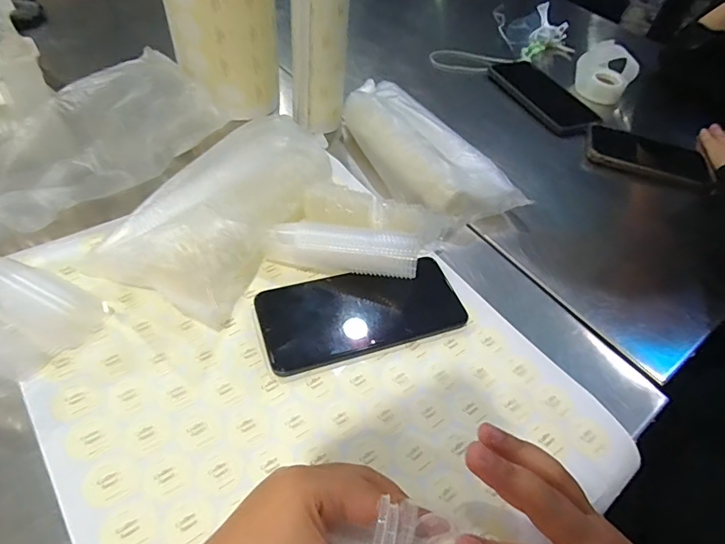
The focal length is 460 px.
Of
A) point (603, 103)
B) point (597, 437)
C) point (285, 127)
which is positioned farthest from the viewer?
point (603, 103)

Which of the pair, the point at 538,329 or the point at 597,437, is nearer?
the point at 597,437

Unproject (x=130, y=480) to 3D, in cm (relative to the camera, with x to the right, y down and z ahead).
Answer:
(-13.9, 12.5, 27.9)

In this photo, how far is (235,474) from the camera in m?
0.287

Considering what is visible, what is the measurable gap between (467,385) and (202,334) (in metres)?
0.203

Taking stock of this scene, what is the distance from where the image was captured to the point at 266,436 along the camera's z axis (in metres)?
0.303

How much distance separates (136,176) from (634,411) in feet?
1.532

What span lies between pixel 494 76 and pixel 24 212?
588 mm

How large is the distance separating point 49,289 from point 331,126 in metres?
0.321

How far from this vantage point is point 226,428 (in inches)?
11.96

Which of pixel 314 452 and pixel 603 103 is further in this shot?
pixel 603 103

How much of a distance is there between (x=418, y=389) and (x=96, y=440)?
21.3cm

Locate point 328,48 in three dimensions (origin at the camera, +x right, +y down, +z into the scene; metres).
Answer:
(-0.034, -0.225, 0.460)

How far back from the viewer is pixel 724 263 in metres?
0.528

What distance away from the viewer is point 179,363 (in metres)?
0.332

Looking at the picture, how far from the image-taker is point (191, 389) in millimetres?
319

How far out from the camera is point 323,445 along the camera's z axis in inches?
11.87

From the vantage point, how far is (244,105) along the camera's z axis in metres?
0.523

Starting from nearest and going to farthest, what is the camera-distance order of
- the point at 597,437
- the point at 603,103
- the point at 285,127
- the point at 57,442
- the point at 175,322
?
1. the point at 57,442
2. the point at 597,437
3. the point at 175,322
4. the point at 285,127
5. the point at 603,103

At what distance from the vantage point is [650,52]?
781mm

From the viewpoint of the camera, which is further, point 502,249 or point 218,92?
point 218,92

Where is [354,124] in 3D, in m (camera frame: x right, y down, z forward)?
(-0.009, -0.163, 0.508)

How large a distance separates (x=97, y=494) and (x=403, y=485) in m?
0.181
